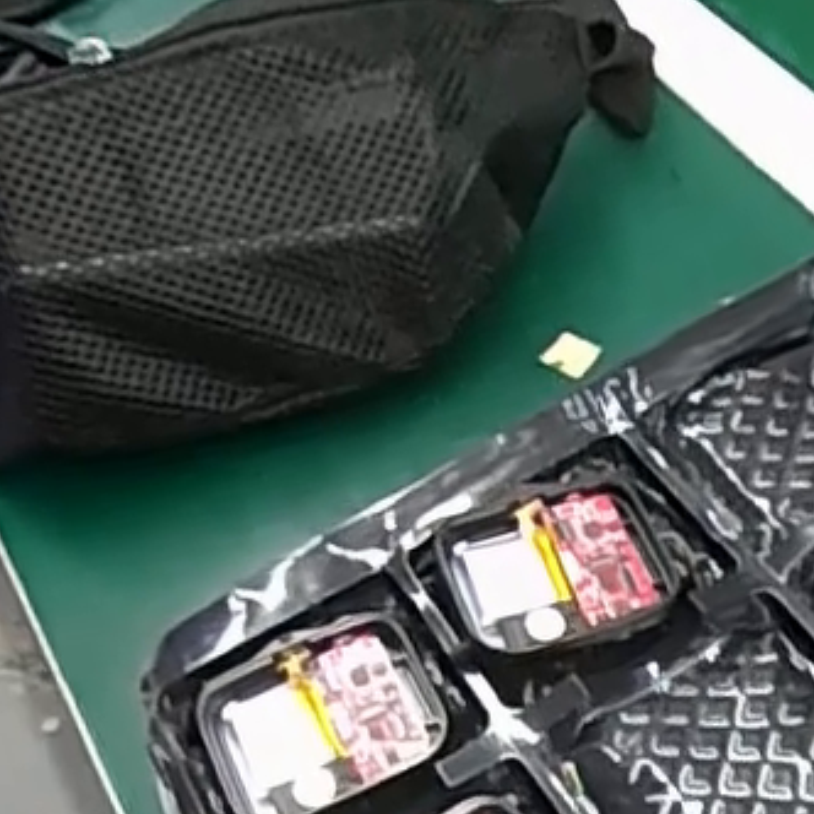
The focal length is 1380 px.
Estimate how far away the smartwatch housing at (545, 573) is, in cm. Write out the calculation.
Edge pixels: (443, 569), (680, 569)
Real span ≈ 4.7 cm
Span in pixels = 680 − 443 = 237 px
Distance = focal length × real span / span in pixels = 1380 × 4.7 / 237 = 27.4 cm
